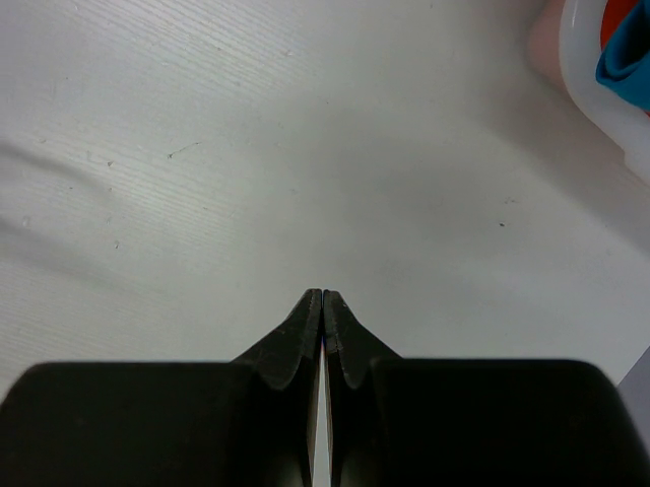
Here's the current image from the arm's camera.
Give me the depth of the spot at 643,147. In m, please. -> Somewhere near 0.150 meters.
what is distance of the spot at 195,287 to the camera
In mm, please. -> 264 millimeters.
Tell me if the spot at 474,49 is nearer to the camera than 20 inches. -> Yes
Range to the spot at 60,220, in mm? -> Its depth is about 241 millimeters.
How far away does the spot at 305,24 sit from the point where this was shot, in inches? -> It's about 8.6 inches away.
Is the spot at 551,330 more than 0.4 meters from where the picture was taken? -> No
